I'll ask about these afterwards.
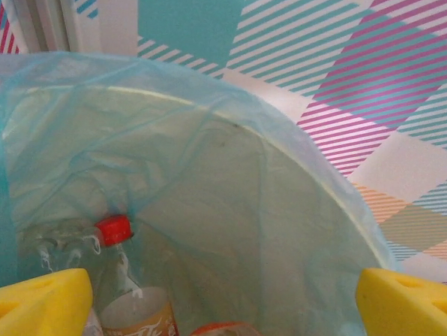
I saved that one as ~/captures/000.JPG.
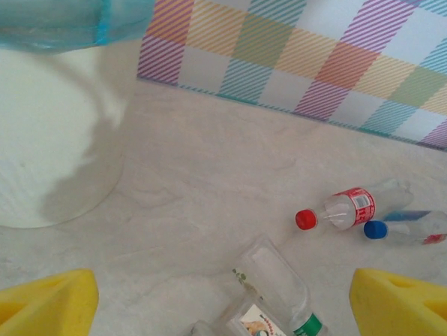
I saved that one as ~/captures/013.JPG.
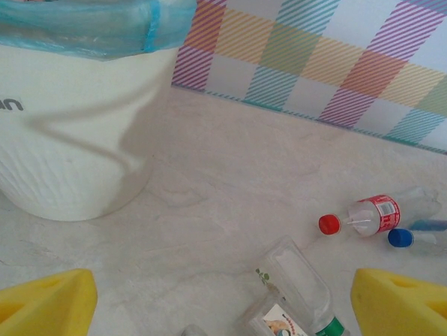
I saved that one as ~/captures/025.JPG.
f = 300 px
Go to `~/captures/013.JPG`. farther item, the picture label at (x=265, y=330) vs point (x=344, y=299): point (x=344, y=299)
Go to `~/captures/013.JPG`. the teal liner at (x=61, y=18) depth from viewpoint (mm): 160
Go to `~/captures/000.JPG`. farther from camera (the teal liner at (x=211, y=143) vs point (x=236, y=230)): point (x=236, y=230)
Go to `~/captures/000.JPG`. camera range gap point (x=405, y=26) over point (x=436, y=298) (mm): 149
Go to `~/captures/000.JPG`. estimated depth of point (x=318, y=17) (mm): 228
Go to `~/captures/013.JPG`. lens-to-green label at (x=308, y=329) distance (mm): 352
